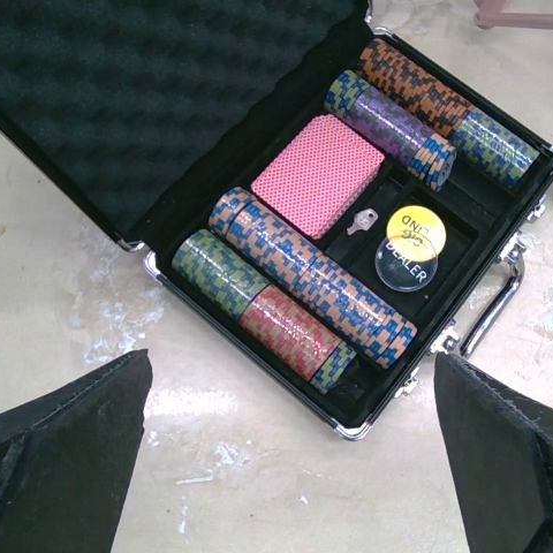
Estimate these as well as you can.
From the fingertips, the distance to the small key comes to 0.284 metres.
